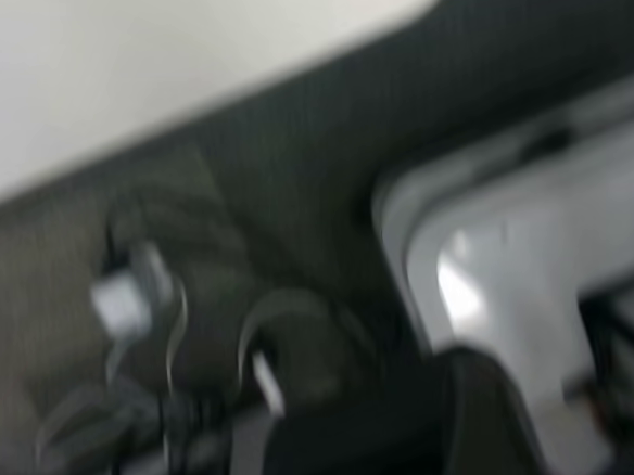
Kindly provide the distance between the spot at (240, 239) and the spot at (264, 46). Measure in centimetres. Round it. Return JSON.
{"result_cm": 107}
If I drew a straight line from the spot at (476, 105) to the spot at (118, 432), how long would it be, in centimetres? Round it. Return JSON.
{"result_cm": 108}
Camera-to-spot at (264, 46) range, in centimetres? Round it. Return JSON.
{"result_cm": 38}
